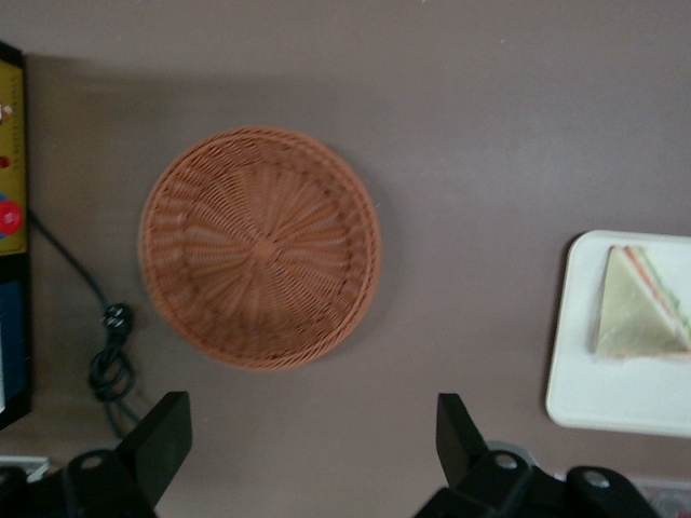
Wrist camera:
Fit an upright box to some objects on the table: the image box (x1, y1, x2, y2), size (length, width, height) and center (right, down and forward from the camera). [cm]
1. round wicker basket: [139, 126, 381, 370], [28.4, 28.3, 5.7], [-10.3, -1.1, 52.7] cm

